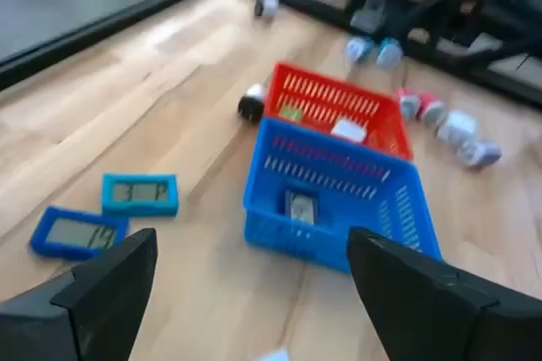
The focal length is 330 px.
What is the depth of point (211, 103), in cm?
39.5
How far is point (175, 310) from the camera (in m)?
0.23
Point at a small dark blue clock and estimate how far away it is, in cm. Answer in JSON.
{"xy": [73, 234], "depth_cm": 23.6}
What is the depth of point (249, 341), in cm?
22.5
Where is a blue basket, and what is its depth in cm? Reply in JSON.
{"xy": [360, 182], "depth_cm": 32.6}
